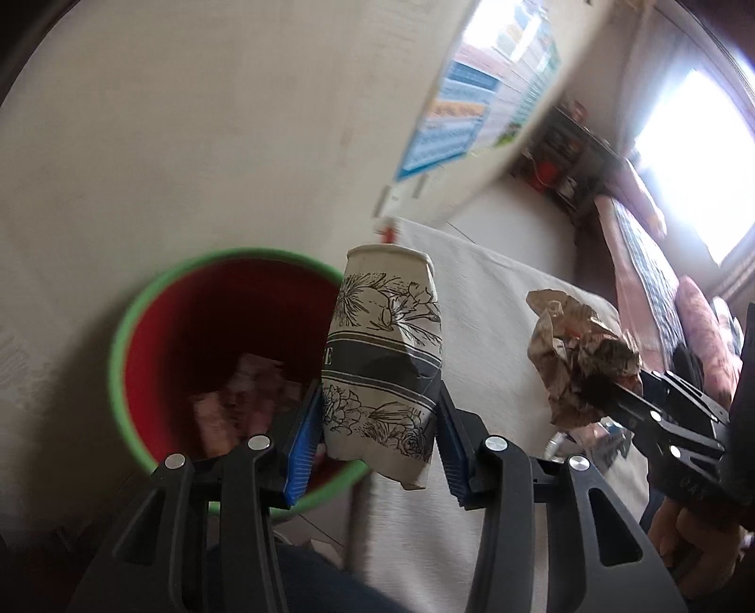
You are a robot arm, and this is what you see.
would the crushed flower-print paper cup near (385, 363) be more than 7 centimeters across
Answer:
no
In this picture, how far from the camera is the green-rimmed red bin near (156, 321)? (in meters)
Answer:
0.217 meters
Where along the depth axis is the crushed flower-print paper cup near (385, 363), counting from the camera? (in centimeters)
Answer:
9.7 centimeters
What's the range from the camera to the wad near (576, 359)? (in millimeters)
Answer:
134 millimeters
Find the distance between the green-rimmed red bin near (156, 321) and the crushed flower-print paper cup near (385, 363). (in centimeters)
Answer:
24.5 centimeters
